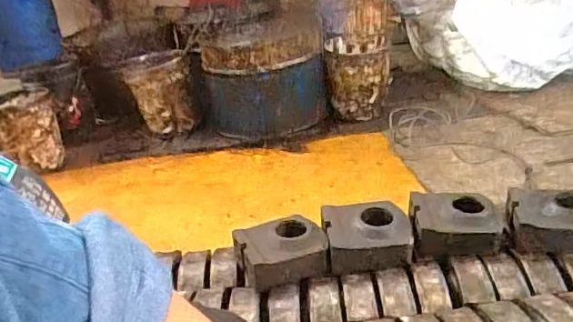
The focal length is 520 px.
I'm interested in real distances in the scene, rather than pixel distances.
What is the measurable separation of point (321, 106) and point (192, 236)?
99.9cm

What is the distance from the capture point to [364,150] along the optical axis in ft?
7.479

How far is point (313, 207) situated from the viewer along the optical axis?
190.7 cm

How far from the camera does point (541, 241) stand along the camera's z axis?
1114 mm

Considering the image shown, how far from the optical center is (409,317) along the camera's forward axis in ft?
3.261

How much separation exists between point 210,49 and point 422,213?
4.834 ft

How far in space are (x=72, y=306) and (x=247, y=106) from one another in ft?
7.189

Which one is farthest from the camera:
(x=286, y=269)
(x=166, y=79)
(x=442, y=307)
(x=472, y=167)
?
(x=166, y=79)

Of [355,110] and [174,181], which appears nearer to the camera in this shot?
[174,181]

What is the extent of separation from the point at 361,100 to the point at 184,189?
0.973m

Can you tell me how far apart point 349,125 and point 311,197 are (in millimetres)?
734

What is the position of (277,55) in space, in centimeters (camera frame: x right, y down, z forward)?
(-3.7, -45.8, 224.3)

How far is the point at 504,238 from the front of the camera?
112.9 cm

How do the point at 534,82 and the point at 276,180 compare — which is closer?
the point at 276,180

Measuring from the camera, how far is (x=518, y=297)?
102.5cm

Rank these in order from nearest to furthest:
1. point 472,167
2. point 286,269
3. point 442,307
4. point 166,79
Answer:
point 442,307 → point 286,269 → point 472,167 → point 166,79

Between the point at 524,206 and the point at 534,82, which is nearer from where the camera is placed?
the point at 524,206

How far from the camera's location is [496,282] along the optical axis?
107.2cm

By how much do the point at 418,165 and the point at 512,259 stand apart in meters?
0.918

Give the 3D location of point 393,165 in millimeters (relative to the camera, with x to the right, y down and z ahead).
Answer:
(421, 16, 2044)

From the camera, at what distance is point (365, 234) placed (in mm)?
1130

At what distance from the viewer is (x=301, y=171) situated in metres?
2.120

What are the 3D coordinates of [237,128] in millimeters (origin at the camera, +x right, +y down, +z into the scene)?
(-239, -158, 2546)
